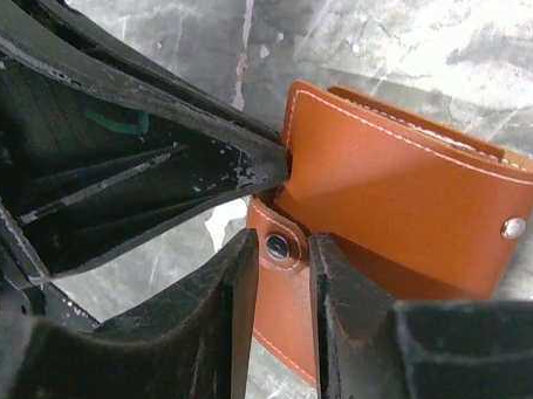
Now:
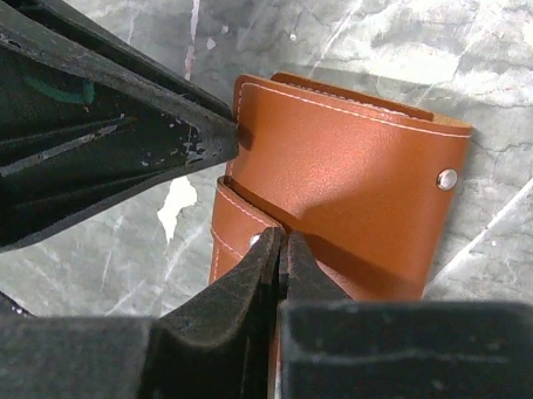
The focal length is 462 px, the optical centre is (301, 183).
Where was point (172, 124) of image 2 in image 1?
[223, 150]
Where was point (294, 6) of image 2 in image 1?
[358, 14]
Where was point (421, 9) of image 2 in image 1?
[508, 24]
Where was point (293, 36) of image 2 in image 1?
[356, 48]
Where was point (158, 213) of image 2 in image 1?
[206, 223]
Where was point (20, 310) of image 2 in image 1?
[70, 303]
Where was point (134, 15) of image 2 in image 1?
[182, 18]
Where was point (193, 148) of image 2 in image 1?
[244, 172]
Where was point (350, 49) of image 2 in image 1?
[421, 65]
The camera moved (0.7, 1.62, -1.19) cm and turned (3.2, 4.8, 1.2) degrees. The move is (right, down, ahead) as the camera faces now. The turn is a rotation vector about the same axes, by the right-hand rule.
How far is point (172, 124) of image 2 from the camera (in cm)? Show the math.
Match in image 1: (223, 150)
Lens distortion: small
Corrected for the turn = (223, 150) rotated by (-3.2, -4.8, -1.2) degrees = (182, 178)
Disparity in y = 178 - 124 = 54 px
Pixels from centre = 178 - 183 = -5 px
Depth = (focal length * move down - pixels from centre * move ahead) / disparity = (462 * 1.62 - (-5) * (-1.19)) / 54 = (748.44 - 5.95) / 54 = 742.49 / 54 = 13.7 cm
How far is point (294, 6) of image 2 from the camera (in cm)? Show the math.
Match in image 1: (358, 14)
Lens distortion: small
Corrected for the turn = (358, 14) rotated by (-3.2, -4.8, -1.2) degrees = (315, 43)
Disparity in y = 43 - 6 = 37 px
Pixels from centre = 43 - 183 = -140 px
Depth = (focal length * move down - pixels from centre * move ahead) / disparity = (462 * 1.62 - (-140) * (-1.19)) / 37 = (748.44 - 166.6) / 37 = 581.84 / 37 = 15.7 cm
